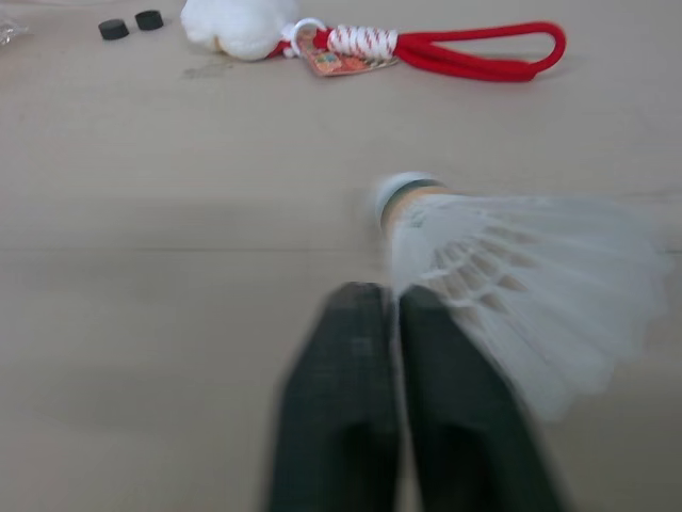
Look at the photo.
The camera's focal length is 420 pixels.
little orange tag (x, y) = <335, 59>
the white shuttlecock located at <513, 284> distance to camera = 11 cm
